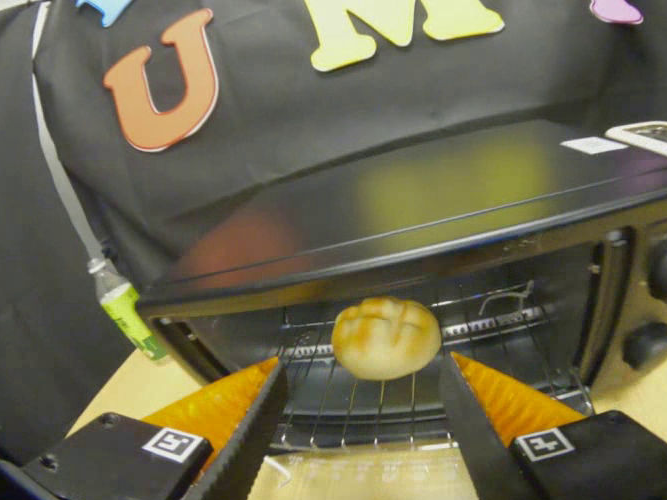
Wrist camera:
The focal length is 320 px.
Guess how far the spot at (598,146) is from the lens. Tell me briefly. Somewhere near 0.130 m.
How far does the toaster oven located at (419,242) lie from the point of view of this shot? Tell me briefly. Its depth is about 0.106 m.
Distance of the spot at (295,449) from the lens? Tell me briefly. Around 0.205 m.
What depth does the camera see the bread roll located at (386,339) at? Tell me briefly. It's 0.172 m away.
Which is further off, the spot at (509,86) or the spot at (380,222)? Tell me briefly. I'd go with the spot at (509,86).
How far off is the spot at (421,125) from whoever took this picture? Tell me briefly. I'd estimate 0.447 m.
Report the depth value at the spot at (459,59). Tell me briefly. Close to 0.392 m.
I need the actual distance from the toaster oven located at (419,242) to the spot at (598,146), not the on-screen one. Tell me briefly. About 0.143 m apart.
